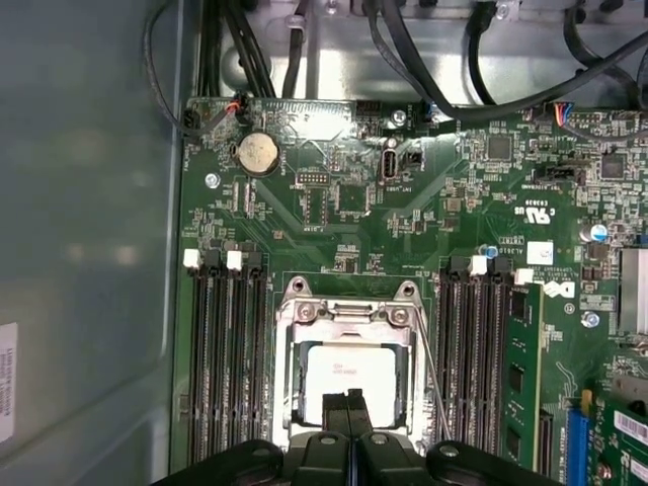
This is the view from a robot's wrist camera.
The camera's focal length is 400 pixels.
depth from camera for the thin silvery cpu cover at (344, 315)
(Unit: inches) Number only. 7.8
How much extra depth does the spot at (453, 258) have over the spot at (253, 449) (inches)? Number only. 3.5
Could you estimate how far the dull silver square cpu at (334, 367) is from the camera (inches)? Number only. 7.7
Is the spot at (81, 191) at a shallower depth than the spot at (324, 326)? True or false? True
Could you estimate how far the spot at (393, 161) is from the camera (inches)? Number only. 7.7
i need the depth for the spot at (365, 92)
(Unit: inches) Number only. 8.6
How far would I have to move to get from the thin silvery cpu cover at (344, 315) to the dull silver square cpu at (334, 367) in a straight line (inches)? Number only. 1.0
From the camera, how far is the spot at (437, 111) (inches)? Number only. 8.0
